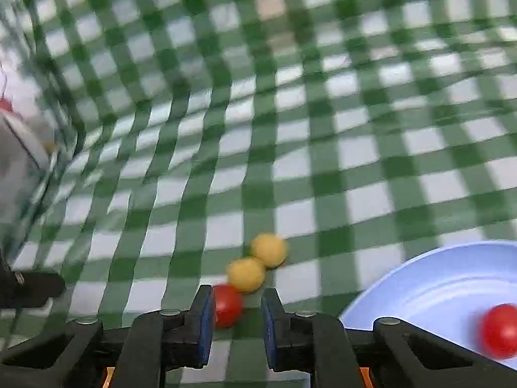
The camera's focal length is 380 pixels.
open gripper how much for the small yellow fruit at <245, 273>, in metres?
It's about 0.027 m across.
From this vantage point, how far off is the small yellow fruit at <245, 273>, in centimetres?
The camera is 26.8 cm from the small yellow fruit at <245, 273>.
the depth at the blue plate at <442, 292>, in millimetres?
That's 206 mm.
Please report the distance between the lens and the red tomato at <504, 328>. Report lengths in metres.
Depth: 0.158 m.
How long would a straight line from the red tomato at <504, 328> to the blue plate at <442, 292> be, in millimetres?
About 52 mm apart.
